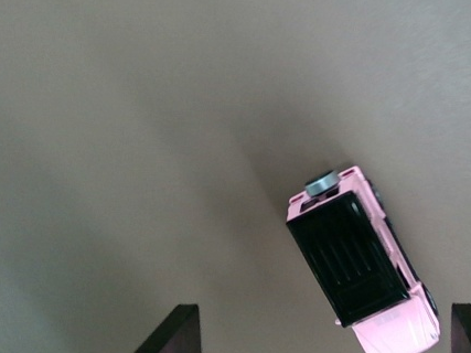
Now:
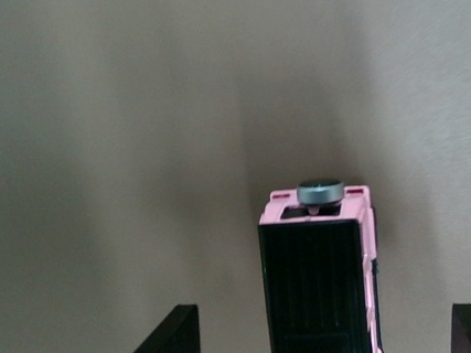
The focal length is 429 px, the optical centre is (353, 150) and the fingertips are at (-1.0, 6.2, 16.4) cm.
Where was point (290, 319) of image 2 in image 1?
[335, 279]
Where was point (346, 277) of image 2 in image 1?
[362, 234]
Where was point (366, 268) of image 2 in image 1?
[377, 223]
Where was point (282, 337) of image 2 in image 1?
[335, 294]
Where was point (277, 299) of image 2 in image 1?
[321, 269]
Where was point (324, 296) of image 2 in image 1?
[353, 254]
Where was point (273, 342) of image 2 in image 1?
[331, 301]
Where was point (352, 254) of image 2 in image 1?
[360, 217]
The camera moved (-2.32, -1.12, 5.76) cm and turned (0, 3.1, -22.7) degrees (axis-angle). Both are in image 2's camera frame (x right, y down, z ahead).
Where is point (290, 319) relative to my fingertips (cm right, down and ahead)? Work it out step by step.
Same point in image 1: (335, 279)
Lens distortion: small
Without the rotation = (335, 279) rotated by (0, -3.1, 22.7) degrees = (263, 258)
Disparity in y = 258 − 319 = -61 px
Pixels from centre = 258 − 150 = 108 px
Depth = (focal length × move down − pixels from centre × move ahead) ÷ disparity = (429 × (-1.12) − 108 × 5.76) ÷ (-61) = (-480.48 − 622.08) ÷ (-61) = -1102.56 ÷ (-61) = 18.1 cm
Right of the camera = (x − centre x) × depth ÷ focal length = (290 − 353) × 18.1 ÷ 429 = -2.7 cm
Down from the camera = (y − centre y) × depth ÷ focal length = (319 − 150) × 18.1 ÷ 429 = 7.1 cm
Offset = (right, down, depth) − fingertips = (-2.7, 7.1, 18.1) − (-1.0, 6.2, 16.4) = (-1.7, 0.9, 1.7) cm
Would closing now pinch that exact spot? maybe
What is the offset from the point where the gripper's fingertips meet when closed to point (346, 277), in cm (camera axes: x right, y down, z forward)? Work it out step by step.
Same point in image 1: (362, 234)
Lens distortion: small
Without the rotation = (362, 234) rotated by (0, -3.1, 22.7) degrees = (306, 227)
Disparity in y = 227 − 277 = -50 px
Pixels from centre = 227 − 150 = 77 px
Depth = (focal length × move down − pixels from centre × move ahead) ÷ disparity = (429 × (-1.12) − 77 × 5.76) ÷ (-50) = (-480.48 − 443.52) ÷ (-50) = -924 ÷ (-50) = 18.5 cm
Right of the camera = (x − centre x) × depth ÷ focal length = (346 − 353) × 18.5 ÷ 429 = -0.3 cm
Down from the camera = (y − centre y) × depth ÷ focal length = (277 − 150) × 18.5 ÷ 429 = 5.5 cm
Offset = (right, down, depth) − fingertips = (-0.3, 5.5, 18.5) − (-1.0, 6.2, 16.4) = (0.7, -0.7, 2.1) cm
Would closing now pinch that exact spot? no
